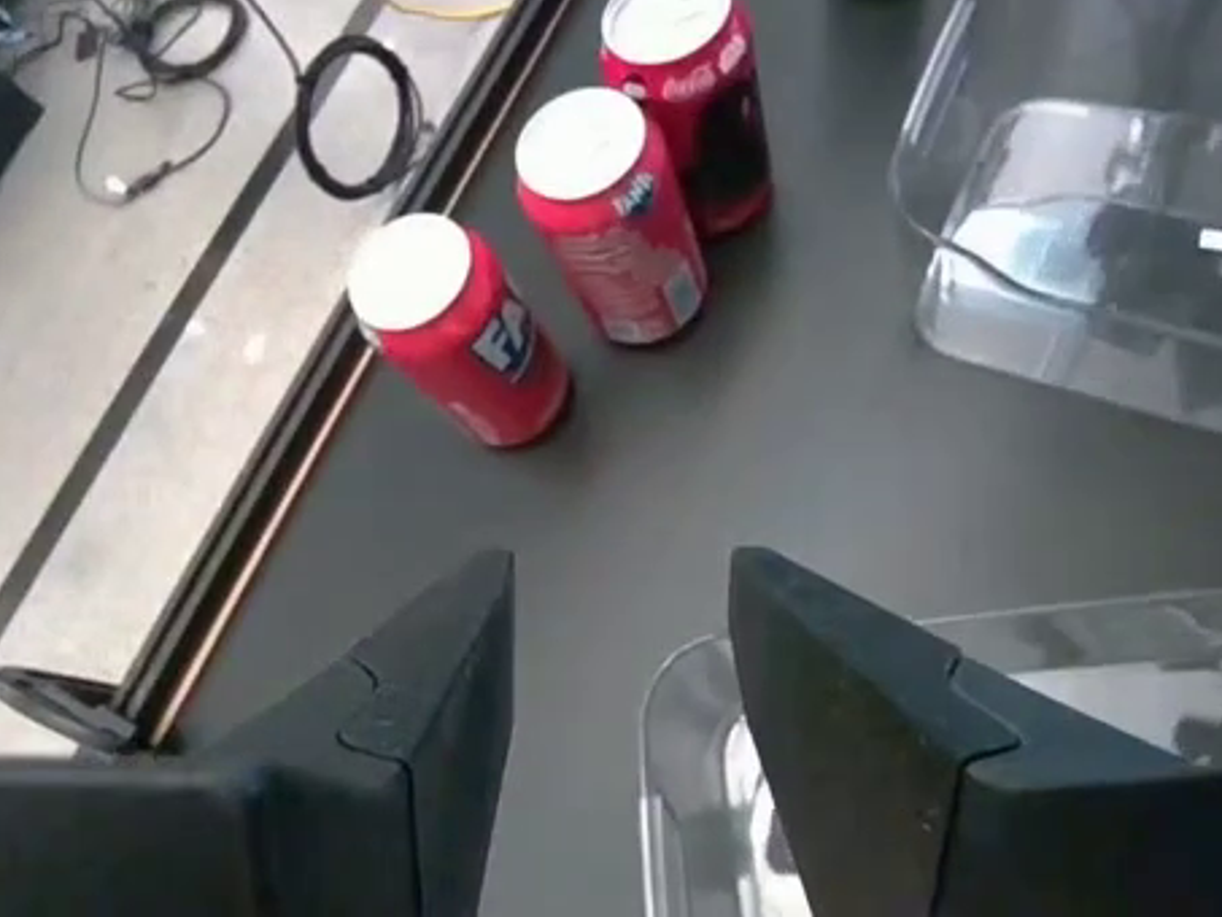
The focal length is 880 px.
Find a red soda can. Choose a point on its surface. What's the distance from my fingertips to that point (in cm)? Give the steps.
Where the fingertips would meet: pixel (633, 593), depth ≈ 11.0 cm
Red soda can: pixel (594, 184), depth ≈ 34.3 cm
Ahead = object depth - fingertip depth = 34.3 - 11.0 = 23.3 cm
Right of the fingertips ≈ 0.6 cm
Down from the fingertips ≈ -12.0 cm
Total distance = √(ahead² + right² + down²) = √(23.3² + 0.6² + (-12.0)²) = 26.2 cm
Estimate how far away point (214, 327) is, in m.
1.825
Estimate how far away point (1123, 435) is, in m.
0.364
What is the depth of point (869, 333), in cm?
41.6
